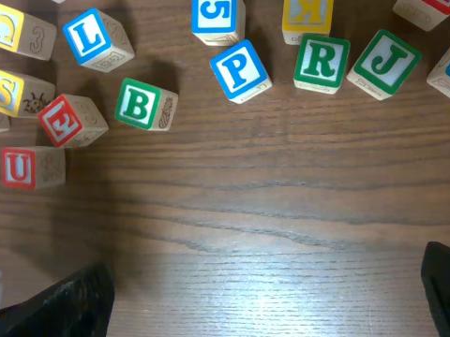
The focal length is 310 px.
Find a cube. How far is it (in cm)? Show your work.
Position in the image: (386, 64)
Edges: (364, 51), (404, 80)
Size in the image = √((404 − 364)² + (80 − 51)²) = 49 px
Real size ≈ 3.0 cm
Distance = focal length × real size / size in the image = 310 × 3.0 / 49 = 19.0 cm
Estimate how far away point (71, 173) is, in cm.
26.0
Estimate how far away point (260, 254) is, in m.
0.241
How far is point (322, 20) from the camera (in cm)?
18.5
